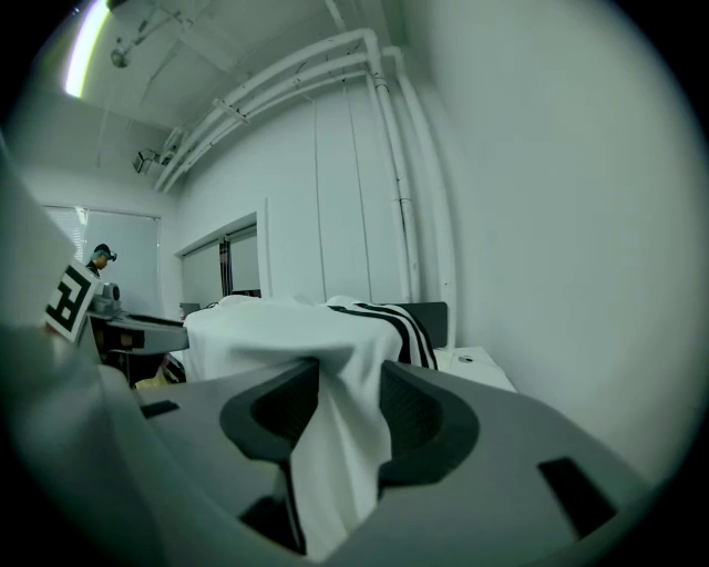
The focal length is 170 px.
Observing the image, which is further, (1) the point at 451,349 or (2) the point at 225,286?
(2) the point at 225,286

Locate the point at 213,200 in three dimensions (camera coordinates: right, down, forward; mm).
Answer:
(-1583, -872, 1419)

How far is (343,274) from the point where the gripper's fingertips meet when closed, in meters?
0.941

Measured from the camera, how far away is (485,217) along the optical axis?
75.9 centimetres

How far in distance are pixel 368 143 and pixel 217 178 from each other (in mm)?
1720

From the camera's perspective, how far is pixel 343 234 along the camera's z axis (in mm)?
1025

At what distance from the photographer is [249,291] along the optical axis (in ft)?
4.985

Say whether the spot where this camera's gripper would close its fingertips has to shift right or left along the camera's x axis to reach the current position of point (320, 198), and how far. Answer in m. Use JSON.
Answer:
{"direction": "left", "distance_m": 0.233}

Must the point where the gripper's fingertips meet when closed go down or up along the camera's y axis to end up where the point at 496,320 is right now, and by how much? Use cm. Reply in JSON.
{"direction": "down", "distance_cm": 17.9}

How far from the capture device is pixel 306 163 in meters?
1.074

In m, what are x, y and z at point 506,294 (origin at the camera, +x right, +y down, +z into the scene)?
(0.845, 0.082, 0.751)

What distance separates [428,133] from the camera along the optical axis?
0.778m

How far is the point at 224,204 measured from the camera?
4.440 feet

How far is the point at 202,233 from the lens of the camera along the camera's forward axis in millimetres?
1494

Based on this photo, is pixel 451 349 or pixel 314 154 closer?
pixel 451 349

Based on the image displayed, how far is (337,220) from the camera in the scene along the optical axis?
103.2 centimetres

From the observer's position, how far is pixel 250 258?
1.486 m

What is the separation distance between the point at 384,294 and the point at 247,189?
1.482m

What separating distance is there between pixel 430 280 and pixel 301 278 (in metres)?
0.829

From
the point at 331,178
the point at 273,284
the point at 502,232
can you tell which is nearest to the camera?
the point at 502,232

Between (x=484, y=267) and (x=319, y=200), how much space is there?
1.097 meters

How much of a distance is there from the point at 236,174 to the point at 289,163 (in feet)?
2.318

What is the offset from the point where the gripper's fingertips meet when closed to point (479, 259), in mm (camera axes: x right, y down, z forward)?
(686, -163, 694)

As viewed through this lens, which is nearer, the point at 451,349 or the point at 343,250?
the point at 451,349

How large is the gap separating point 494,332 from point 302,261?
127.6 cm

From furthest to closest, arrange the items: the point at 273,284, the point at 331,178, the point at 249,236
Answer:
the point at 249,236, the point at 273,284, the point at 331,178

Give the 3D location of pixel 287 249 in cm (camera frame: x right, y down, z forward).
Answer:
(-49.6, -21.6, 114.8)
